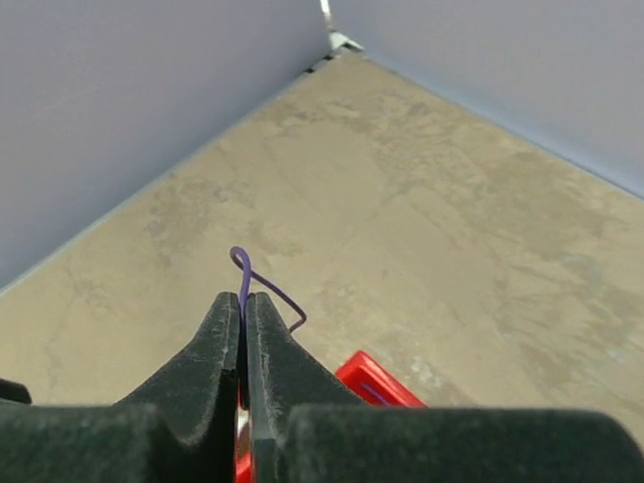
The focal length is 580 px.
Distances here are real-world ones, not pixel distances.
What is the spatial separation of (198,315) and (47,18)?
322mm

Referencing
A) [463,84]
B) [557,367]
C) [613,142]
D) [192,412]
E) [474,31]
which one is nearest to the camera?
[192,412]

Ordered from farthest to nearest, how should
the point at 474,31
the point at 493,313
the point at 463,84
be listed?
the point at 463,84, the point at 474,31, the point at 493,313

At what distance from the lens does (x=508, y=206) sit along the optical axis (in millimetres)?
524

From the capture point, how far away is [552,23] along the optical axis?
47.6cm

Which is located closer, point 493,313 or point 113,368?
point 493,313

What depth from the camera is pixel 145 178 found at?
69.0cm

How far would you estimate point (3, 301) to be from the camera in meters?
0.60

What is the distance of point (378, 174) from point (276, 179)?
0.11m

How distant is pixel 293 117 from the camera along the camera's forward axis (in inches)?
26.21

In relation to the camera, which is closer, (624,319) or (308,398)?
(308,398)

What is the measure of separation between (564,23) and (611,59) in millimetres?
45

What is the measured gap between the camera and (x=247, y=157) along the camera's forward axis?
64.4cm

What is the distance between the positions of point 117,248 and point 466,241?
353mm

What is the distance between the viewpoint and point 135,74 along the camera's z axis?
62.1cm

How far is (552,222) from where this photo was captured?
0.51m

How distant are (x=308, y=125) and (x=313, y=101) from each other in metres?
0.04

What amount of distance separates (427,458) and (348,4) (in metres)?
0.72

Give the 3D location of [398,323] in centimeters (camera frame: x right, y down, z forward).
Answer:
(5.9, 6.6, 47.8)

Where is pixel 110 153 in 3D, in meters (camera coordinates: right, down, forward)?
(-0.247, -0.103, 0.652)

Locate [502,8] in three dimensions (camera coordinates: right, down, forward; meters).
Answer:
(0.149, -0.195, 0.506)

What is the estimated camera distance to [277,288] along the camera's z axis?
0.52 m

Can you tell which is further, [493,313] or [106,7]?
[106,7]
